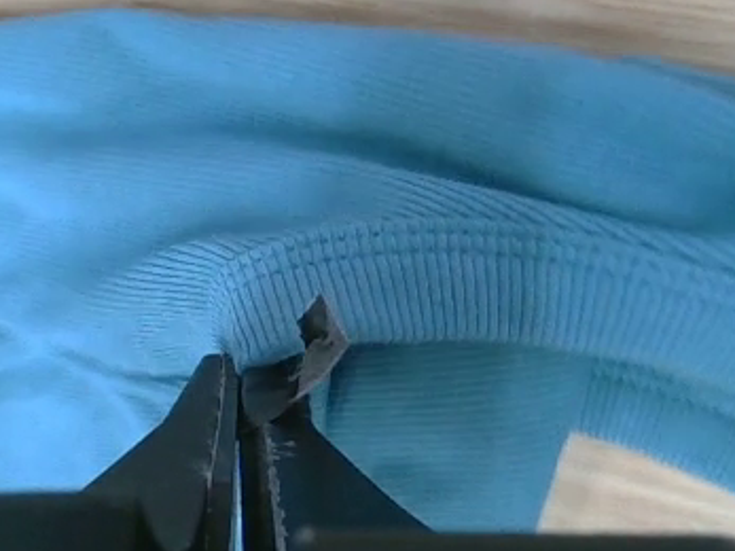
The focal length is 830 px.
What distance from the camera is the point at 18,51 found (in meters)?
0.168

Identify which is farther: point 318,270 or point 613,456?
point 613,456

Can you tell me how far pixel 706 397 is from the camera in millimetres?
158

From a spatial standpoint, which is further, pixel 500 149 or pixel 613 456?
pixel 613 456

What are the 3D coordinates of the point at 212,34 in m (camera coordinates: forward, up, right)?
(0.159, 0.047, -0.030)

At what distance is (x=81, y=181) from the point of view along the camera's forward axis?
0.561ft

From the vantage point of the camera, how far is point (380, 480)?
16.4 cm

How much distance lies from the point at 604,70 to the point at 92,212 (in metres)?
0.104

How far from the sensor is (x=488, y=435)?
0.163 m

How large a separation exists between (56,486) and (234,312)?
9.5 centimetres

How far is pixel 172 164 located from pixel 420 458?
7.6 cm

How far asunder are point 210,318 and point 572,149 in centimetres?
7.1

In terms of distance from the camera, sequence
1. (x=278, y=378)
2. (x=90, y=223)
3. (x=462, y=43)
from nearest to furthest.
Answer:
(x=278, y=378)
(x=462, y=43)
(x=90, y=223)

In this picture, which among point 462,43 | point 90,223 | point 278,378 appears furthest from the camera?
point 90,223

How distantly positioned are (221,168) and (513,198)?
0.056 m

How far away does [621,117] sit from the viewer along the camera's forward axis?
146 millimetres

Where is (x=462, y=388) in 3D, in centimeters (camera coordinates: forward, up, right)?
(15.9, -2.1, 1.7)

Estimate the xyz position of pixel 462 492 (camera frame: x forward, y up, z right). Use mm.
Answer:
(166, -43, 18)

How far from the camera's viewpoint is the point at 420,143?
154 millimetres

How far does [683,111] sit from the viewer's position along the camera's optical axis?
0.471 ft

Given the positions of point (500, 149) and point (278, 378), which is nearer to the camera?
point (278, 378)

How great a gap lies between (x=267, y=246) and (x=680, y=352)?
0.237 feet

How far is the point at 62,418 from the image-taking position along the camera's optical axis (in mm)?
197
